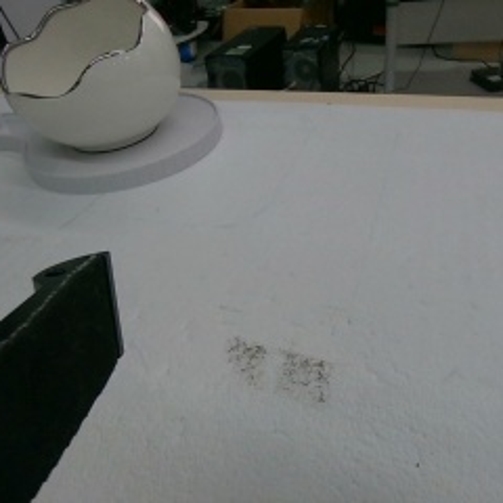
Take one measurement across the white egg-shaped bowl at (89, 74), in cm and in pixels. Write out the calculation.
Actual size: about 13.1 cm
Edges: (1, 75), (179, 75)
Size in the image = 179 - 1 = 178 px
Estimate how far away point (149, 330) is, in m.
0.23
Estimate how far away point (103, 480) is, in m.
0.17
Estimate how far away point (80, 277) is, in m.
0.08
